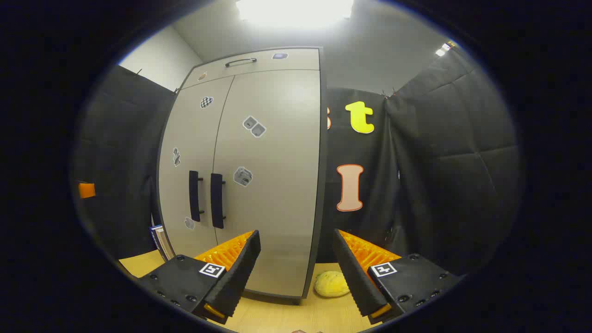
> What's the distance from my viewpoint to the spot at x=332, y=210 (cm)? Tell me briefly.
Somewhere near 83.3 cm.
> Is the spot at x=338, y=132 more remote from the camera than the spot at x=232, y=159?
yes
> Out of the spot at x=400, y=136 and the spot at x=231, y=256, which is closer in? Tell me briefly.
The spot at x=231, y=256 is closest.
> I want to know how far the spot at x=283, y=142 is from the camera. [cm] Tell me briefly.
Maybe 31.9 cm.
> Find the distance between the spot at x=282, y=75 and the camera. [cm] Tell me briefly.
Somewhere near 32.6 cm.
